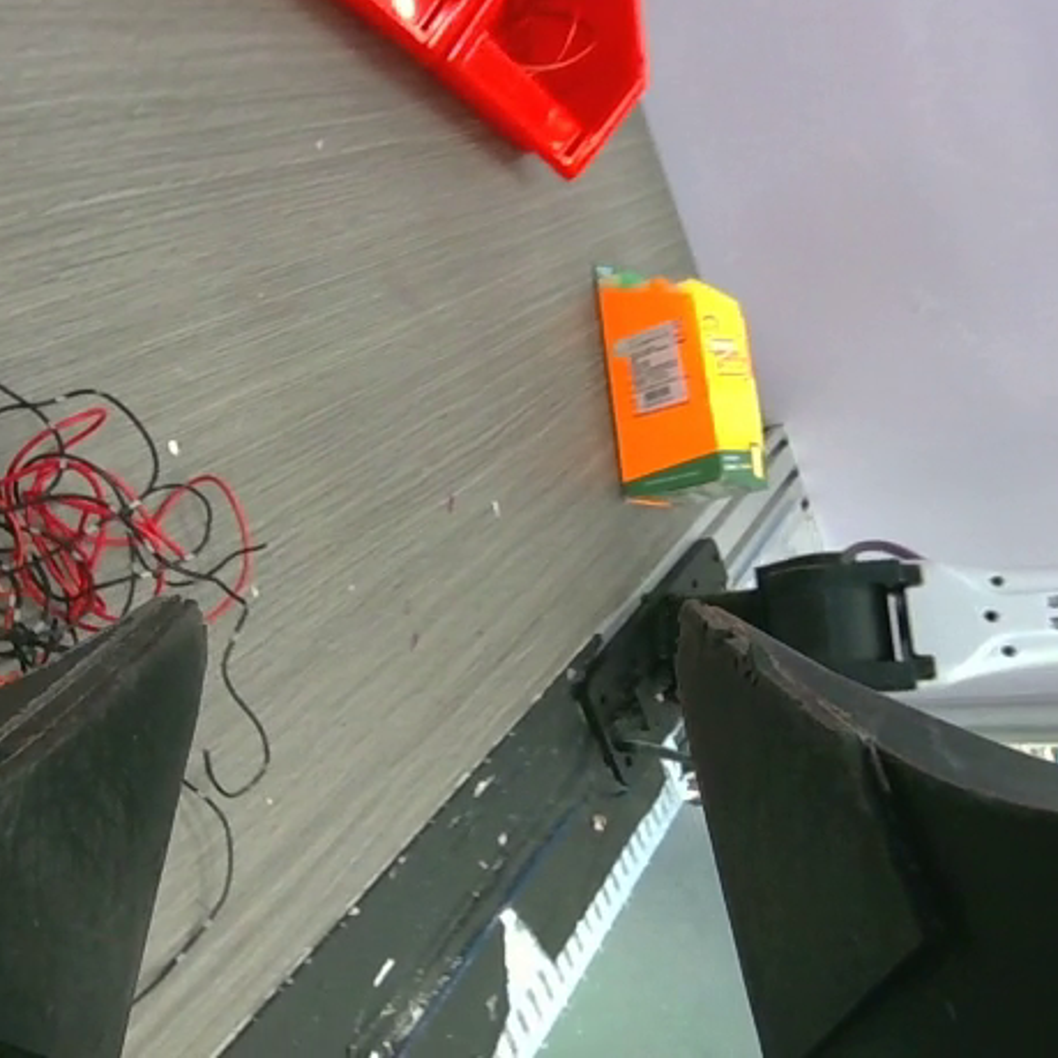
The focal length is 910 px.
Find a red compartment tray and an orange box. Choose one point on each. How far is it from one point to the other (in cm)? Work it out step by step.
Red compartment tray: pixel (531, 33), depth ≈ 54.9 cm
Orange box: pixel (678, 365), depth ≈ 54.0 cm
Difference across the image ≈ 22.2 cm
Depth difference = 54.9 − 54.0 = 0.9 cm
Total distance = √(difference across the image² + depth difference²) = √(22.2² + 0.9²) = 22.2 cm
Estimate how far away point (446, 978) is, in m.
0.383
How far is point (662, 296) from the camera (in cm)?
54.9
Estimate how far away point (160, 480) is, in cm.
32.2
